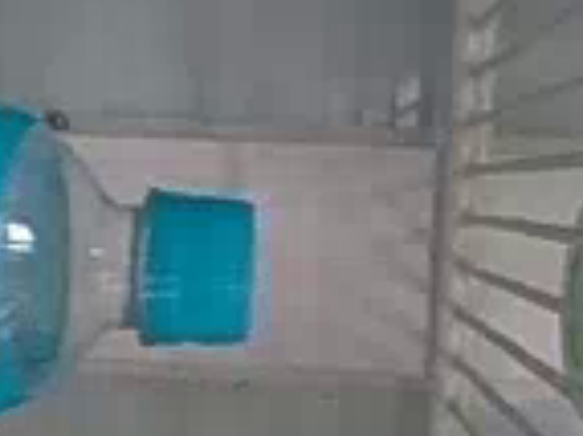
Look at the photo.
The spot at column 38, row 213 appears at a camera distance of 15.9cm.
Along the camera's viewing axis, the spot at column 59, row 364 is 16.6cm out.
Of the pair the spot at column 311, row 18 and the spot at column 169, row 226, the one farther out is the spot at column 311, row 18.
